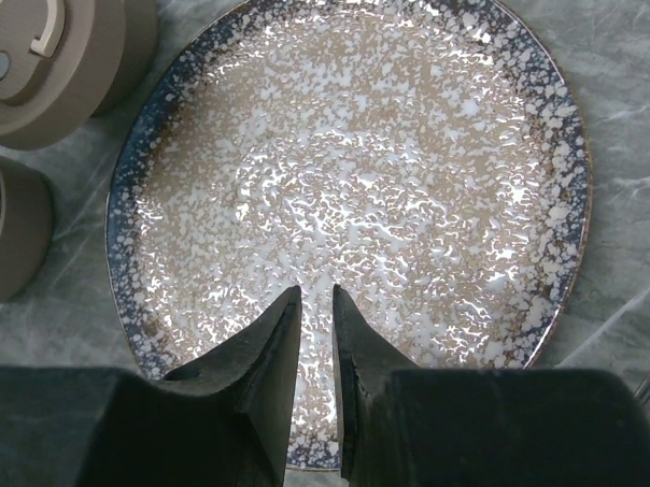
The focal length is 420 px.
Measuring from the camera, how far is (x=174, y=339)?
25.2 cm

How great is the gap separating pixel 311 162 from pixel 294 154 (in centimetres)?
1.3

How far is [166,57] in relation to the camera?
0.309 meters

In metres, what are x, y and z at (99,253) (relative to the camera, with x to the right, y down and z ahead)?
(-0.160, 0.007, 0.301)

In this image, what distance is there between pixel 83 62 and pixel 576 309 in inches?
10.50

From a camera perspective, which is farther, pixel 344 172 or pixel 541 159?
pixel 344 172

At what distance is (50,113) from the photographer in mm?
218

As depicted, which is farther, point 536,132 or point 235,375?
point 536,132

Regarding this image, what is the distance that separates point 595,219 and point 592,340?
0.183 ft

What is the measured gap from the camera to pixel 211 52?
273 mm

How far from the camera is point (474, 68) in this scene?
217mm

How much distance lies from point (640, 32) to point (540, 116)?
0.067 m

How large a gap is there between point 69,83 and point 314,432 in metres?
0.215

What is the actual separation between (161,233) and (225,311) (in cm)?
7.0

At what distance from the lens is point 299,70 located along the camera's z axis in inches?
10.08

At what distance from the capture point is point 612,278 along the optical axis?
0.621 feet

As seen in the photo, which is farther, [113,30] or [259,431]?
[113,30]

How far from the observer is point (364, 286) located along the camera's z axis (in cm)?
22.0

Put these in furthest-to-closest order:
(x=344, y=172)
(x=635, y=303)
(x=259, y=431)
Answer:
(x=344, y=172), (x=635, y=303), (x=259, y=431)

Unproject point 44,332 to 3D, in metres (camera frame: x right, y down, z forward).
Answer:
(-0.205, 0.065, 0.307)

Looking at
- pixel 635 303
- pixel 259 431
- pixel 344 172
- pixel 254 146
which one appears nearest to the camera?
pixel 259 431

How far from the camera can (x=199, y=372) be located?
76 mm

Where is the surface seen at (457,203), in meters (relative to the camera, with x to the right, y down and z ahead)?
(0.066, -0.020, 0.210)
